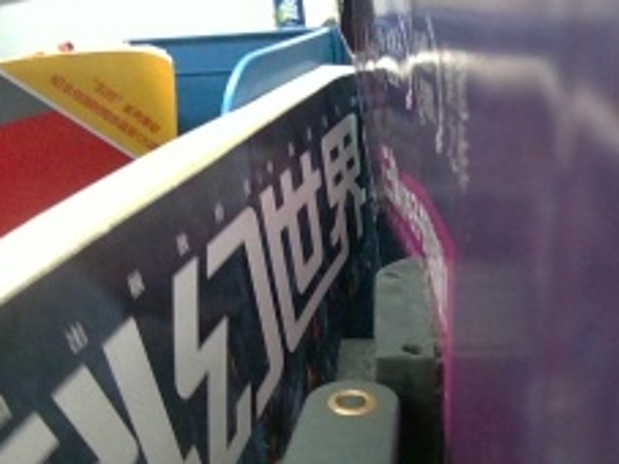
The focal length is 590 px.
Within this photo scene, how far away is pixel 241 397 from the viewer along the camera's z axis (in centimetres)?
11.6

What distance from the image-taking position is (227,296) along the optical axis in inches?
4.37

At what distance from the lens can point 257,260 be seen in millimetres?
124

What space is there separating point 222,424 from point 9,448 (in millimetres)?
48

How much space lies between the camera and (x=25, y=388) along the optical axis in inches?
2.58

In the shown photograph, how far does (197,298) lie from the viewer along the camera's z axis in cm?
10.1

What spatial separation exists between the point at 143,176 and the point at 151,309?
0.023 meters

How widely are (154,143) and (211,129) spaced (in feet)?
0.290

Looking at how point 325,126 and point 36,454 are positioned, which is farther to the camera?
point 325,126

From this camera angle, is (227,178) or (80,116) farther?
(80,116)

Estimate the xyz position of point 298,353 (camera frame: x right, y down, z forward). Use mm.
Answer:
(-2, 30, 146)

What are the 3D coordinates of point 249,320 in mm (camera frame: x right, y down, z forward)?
(-11, 18, 120)

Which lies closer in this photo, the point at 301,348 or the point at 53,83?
the point at 301,348

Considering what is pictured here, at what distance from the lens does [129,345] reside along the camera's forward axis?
0.083 meters

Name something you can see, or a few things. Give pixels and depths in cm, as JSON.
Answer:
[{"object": "dark-spined neighbour", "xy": [145, 394], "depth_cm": 8.6}]

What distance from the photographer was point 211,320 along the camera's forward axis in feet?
0.347

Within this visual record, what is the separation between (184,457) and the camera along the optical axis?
3.74 inches
